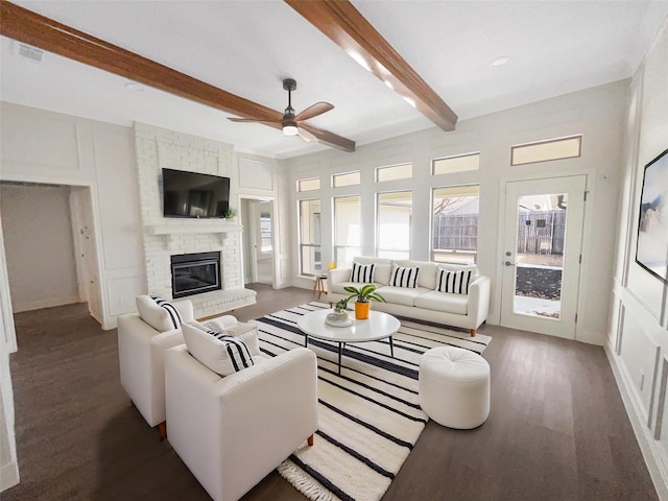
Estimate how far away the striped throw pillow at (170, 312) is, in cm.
222.9
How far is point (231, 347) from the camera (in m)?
1.589
